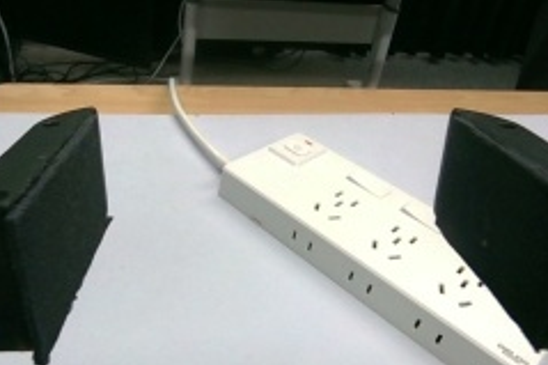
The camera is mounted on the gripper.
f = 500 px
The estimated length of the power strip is twenty-one centimetres.
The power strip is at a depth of thirty-one centimetres.
